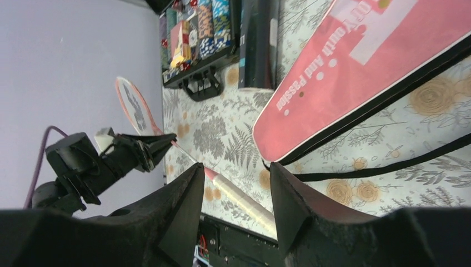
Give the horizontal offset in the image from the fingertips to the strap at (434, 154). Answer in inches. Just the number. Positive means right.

8.9

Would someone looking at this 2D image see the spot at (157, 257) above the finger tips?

no

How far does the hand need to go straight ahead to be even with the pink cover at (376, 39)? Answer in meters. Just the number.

0.190

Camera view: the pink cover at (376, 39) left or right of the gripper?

right

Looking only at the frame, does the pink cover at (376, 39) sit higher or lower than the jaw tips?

higher

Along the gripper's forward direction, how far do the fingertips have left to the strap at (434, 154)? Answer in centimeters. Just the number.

7.7

